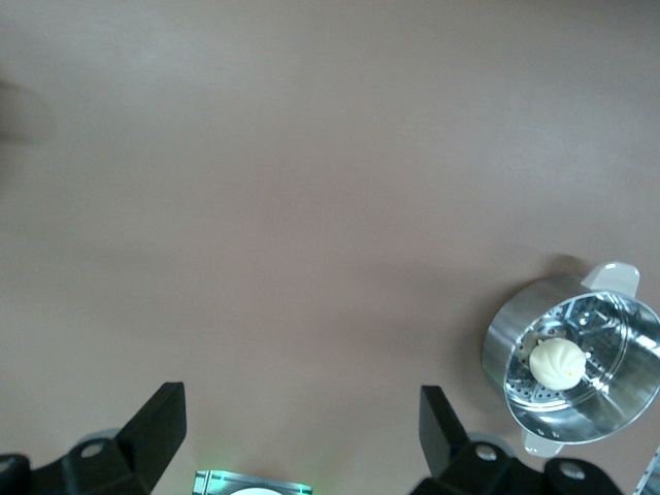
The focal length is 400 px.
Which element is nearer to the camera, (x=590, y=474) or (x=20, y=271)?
(x=590, y=474)

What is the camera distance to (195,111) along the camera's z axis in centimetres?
51.2

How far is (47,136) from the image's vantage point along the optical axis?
0.51 m

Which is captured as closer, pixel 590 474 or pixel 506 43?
pixel 590 474

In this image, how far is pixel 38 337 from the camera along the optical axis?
1.901 feet

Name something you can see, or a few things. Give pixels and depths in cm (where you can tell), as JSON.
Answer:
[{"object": "perforated steel steamer basket", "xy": [512, 355]}, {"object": "white bun", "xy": [559, 364], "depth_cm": 58.6}]

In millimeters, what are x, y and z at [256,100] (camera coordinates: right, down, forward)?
(-98, -191, 512)

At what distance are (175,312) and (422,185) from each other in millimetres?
398

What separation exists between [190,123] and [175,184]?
8.2 centimetres

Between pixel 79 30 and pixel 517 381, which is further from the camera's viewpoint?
pixel 517 381

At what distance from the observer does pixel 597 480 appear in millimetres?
93

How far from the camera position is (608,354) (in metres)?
0.63

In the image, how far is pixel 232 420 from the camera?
0.63 metres

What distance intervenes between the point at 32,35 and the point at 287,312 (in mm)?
474

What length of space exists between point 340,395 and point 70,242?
0.45 m

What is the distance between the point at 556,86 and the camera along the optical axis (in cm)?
52.8

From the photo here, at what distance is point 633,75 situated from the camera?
0.53 m

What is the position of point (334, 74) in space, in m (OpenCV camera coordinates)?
(0.003, -0.223, 0.509)
